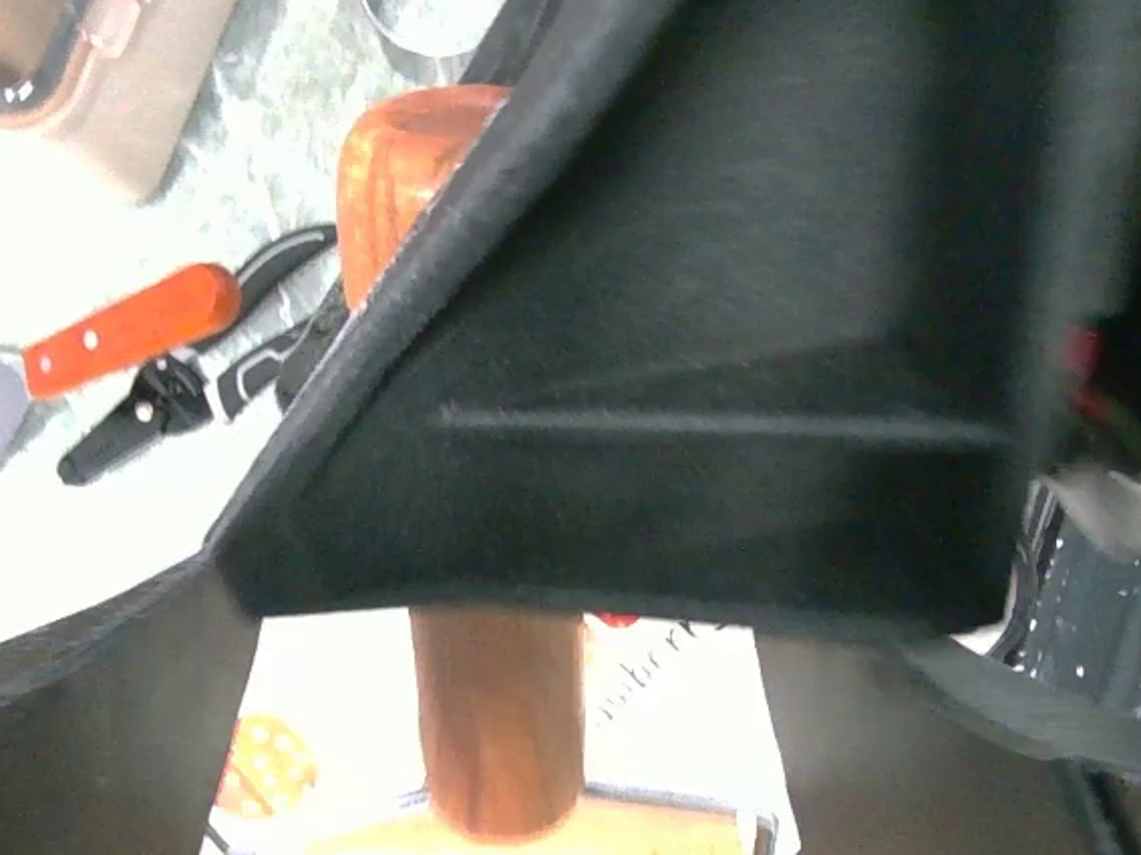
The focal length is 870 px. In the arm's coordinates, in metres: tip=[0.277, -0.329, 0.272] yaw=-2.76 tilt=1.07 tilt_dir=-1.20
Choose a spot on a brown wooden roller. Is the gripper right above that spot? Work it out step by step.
Brown wooden roller: at (494, 654)
Going straight down, the gripper lands at: (507, 561)
Gap right in the image ≈ -0.001 m
Gap up in the image ≈ -0.015 m
Image right, in the arm's axes = (cos(yaw), sin(yaw)) = (cos(-2.76), sin(-2.76)) = (-0.928, -0.372)
Image up, in the arm's axes = (-sin(yaw), cos(yaw)) = (0.372, -0.928)
Move = gap right × image right + gap up × image up = -0.001 × (-0.928, -0.372) + (-0.015) × (0.372, -0.928) = (-0.005, 0.014) m
New position = tip + move = (0.277, -0.329) + (-0.005, 0.014) = (0.272, -0.315) m
Length of the move = √((-0.005)² + 0.014²) = 0.015 m
Lined up (within 0.02 m)? 0.015 < 0.02, so yes
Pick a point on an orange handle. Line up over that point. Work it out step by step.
Orange handle: at (174, 312)
Going straight down, the gripper lands at: (507, 561)
Gap right in the image ≈ -0.132 m
Gap up in the image ≈ 0.103 m
Image right, in the arm's axes = (cos(yaw), sin(yaw)) = (cos(-2.76), sin(-2.76)) = (-0.928, -0.372)
Image up, in the arm's axes = (-sin(yaw), cos(yaw)) = (0.372, -0.928)
Move = gap right × image right + gap up × image up = -0.132 × (-0.928, -0.372) + 0.103 × (0.372, -0.928) = (0.161, -0.046) m
New position = tip + move = (0.277, -0.329) + (0.161, -0.046) = (0.438, -0.375) m
Length of the move = √(0.161² + (-0.046)²) = 0.167 m
Lined up already (within 0.02 m)? 0.167 ≥ 0.02, so no
